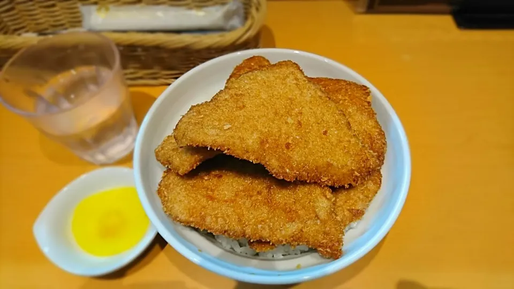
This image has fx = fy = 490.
### Does the small white dish measure wider than 10 cm across? (yes/no)
No

### Does the white ceramic bowl at pixel x=230, y=260 measure wider than 6.9 cm across? (yes/no)
Yes

### closest to cam between the fried cutlet at pixel x=280, y=128 and the small white dish?
fried cutlet

### I need the length of the fried cutlet at pixel x=280, y=128. I need it in centimetres. Leave out the unit.
10.3

### From the fried cutlet at pixel x=280, y=128, how far is the small white dish at pixel x=61, y=218 (centimetres)? Leave out the unit.
14.8

